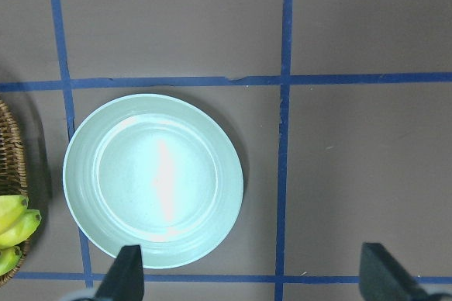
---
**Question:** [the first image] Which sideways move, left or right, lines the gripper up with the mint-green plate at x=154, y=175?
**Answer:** left

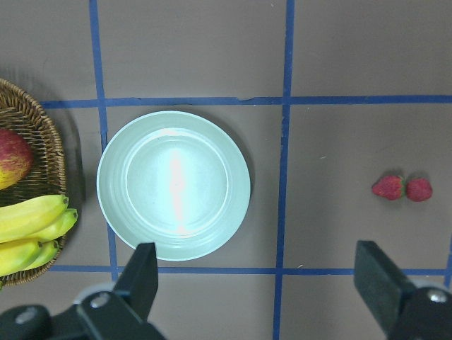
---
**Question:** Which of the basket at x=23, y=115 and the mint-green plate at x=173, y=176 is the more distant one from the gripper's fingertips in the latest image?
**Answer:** basket

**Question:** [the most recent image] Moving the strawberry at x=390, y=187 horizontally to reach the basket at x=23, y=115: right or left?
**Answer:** left

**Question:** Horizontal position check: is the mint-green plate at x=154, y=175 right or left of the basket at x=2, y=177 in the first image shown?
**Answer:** right

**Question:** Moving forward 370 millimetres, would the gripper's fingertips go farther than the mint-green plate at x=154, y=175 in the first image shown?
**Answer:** Yes

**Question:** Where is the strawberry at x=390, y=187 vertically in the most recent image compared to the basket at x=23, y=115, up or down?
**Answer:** down

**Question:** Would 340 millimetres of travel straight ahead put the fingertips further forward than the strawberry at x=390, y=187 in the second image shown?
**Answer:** Yes

